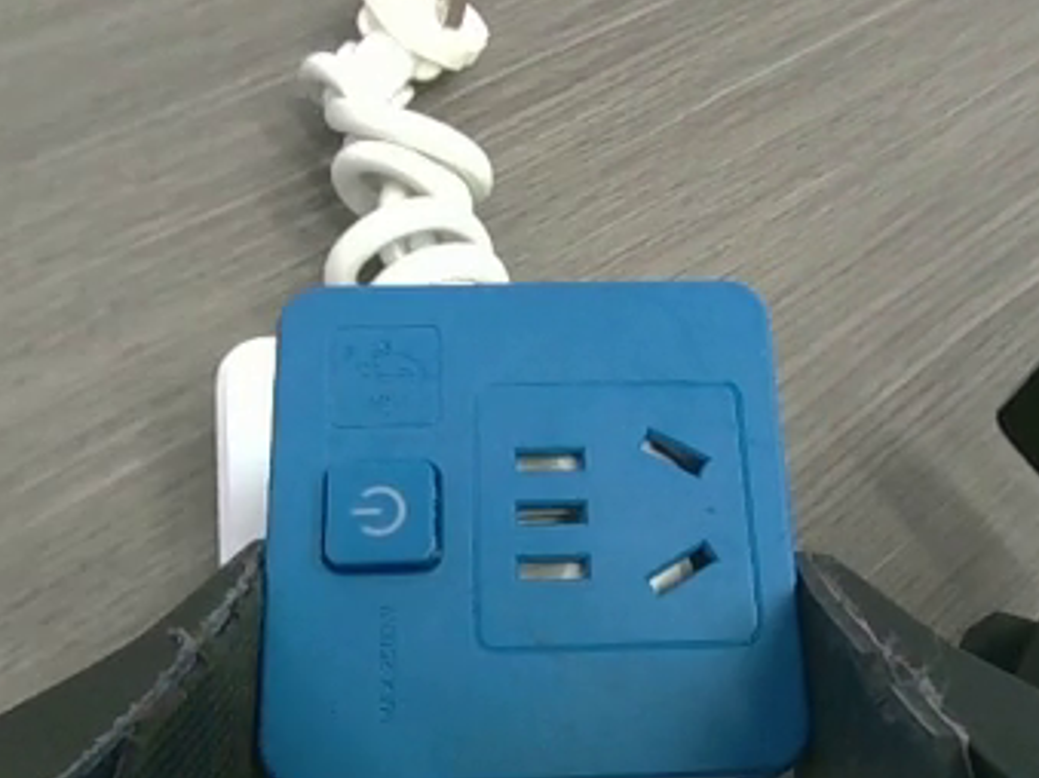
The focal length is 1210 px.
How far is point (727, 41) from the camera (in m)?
0.33
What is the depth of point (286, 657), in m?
0.13
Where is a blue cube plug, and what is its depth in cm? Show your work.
Location: (531, 552)
Edges: (267, 556), (791, 546)
Span in pixels = sqrt((791 - 267)^2 + (556 - 546)^2) = 524 px
Real span: about 5.9 cm
Depth = focal length * real span / span in pixels = 1210 * 5.9 / 524 = 13.6 cm
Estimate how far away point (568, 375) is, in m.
0.14
